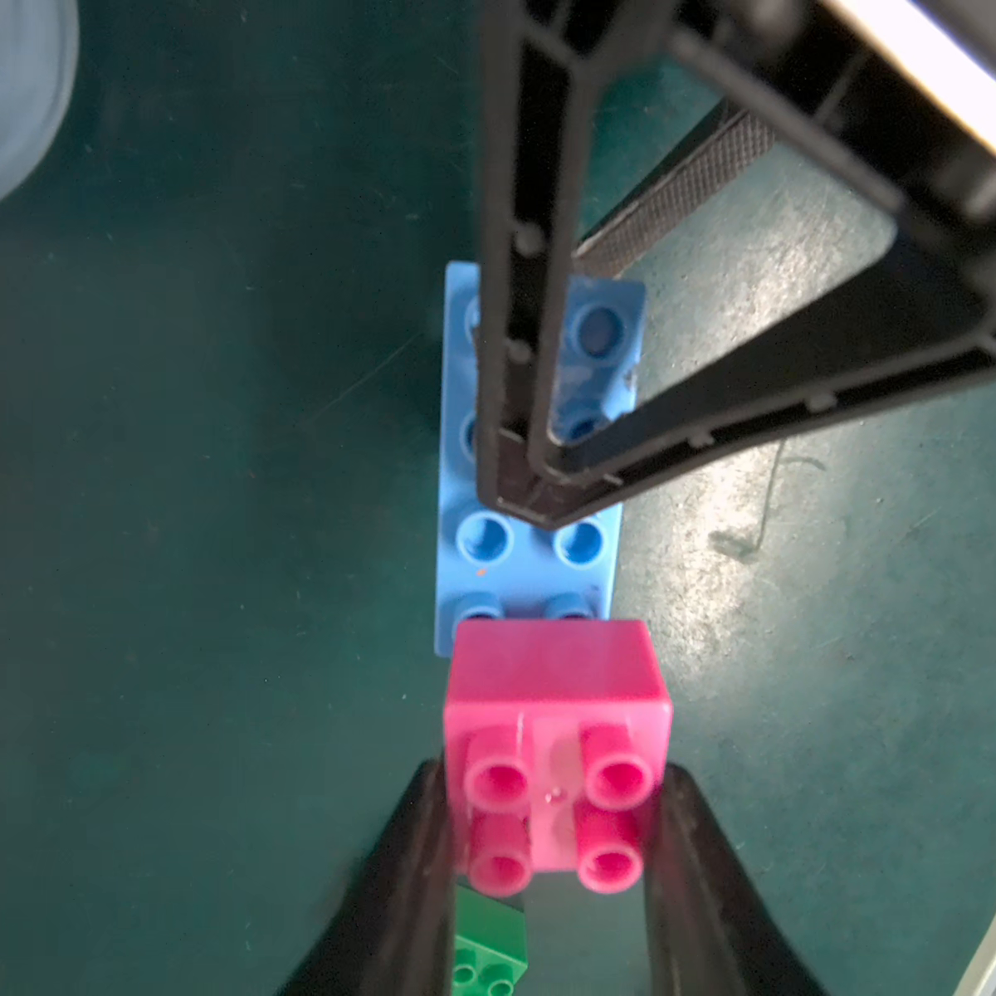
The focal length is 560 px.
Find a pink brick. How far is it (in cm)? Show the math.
Pixel: (556, 710)
Opposite edges: (446, 757), (666, 757)
Size in the image = 666 - 446 = 220 px
Actual size ~ 3.0 cm
Depth = focal length * actual size / size in the image = 560 * 3.0 / 220 = 7.6 cm
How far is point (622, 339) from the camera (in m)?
0.08
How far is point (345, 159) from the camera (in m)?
0.14
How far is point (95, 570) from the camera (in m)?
0.16
